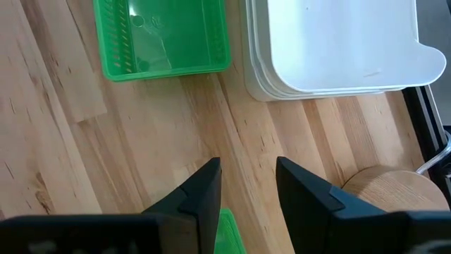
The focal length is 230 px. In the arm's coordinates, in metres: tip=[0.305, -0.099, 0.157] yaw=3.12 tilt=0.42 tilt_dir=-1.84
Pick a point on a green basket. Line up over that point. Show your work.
Green basket: pixel (163, 37)
Spot straight below the gripper: (222, 150)
Error right in the image ≈ -0.069 m
Error up in the image ≈ 0.131 m
Image right, in the arm's axes = (cos(yaw), sin(yaw)) = (cos(3.12), sin(3.12)) = (-1.000, 0.022)
Image up, in the arm's axes = (-sin(yaw), cos(yaw)) = (-0.022, -1.000)
Move = error right × image right + error up × image up = -0.069 × (-1.000, 0.022) + 0.131 × (-0.022, -1.000) = (0.066, -0.133) m
New position = tip + move = (0.305, -0.099) + (0.066, -0.133) = (0.371, -0.232) m
Length of the move = √(0.066² + (-0.133)²) = 0.148 m
Lined up to begin with (within 0.02 m)? 0.148 ≥ 0.02, so no
